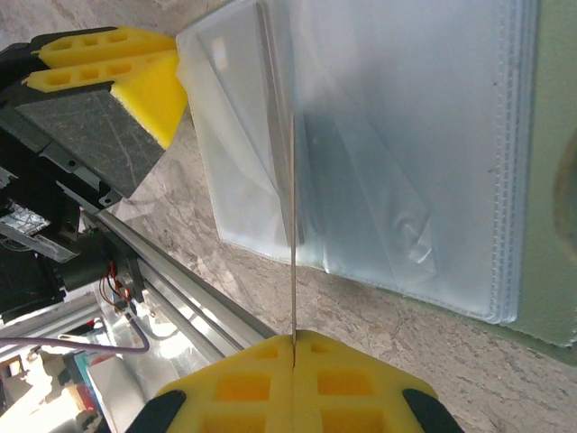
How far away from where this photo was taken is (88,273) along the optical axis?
425mm

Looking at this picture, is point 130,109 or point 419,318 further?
point 130,109

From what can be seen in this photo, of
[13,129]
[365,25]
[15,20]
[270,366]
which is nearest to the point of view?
[270,366]

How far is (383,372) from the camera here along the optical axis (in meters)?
0.069

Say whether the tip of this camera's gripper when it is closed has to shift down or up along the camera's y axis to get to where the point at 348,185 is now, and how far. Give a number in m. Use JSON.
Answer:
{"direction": "up", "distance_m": 0.046}

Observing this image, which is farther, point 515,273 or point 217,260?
point 217,260

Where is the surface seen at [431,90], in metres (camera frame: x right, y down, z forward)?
(0.036, -0.032, 0.089)

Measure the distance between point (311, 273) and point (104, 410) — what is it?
0.718m

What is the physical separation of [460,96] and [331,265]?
7.8 centimetres

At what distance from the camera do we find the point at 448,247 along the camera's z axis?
100mm

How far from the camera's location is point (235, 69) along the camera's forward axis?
0.127 meters

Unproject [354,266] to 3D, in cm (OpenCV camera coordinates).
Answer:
(2.4, 1.8, 13.1)

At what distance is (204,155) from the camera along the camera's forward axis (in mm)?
167

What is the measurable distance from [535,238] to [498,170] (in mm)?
18

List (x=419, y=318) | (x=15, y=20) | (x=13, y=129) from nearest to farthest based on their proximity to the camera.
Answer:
(x=419, y=318) < (x=13, y=129) < (x=15, y=20)

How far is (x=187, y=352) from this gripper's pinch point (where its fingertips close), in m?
0.285

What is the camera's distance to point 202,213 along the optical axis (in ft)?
0.716

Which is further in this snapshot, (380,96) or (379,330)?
(379,330)

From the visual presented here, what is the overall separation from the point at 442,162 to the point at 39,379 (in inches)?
52.89

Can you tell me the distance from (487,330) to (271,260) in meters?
0.101

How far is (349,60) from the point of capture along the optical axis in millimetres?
102

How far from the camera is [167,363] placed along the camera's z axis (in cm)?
43.5

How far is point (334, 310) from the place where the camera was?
150mm

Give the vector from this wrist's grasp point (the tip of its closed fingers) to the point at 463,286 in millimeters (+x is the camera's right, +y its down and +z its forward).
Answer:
(48, -16, 6)

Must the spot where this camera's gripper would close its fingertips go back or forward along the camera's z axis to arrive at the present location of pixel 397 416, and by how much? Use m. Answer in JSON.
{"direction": "back", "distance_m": 0.038}

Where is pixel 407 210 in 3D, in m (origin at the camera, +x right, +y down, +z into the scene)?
(0.035, -0.002, 0.105)

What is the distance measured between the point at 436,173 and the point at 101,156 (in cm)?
13.8
